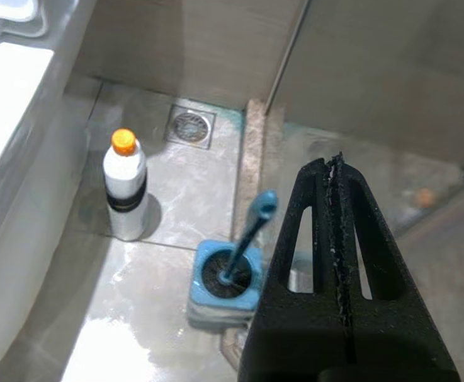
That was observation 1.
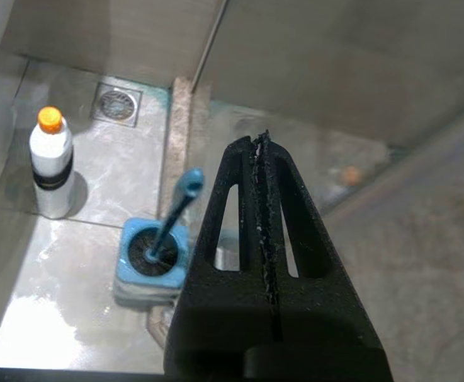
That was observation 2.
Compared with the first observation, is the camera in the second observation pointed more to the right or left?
right
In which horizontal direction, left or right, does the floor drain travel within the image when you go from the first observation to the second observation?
left
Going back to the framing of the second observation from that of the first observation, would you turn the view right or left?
right
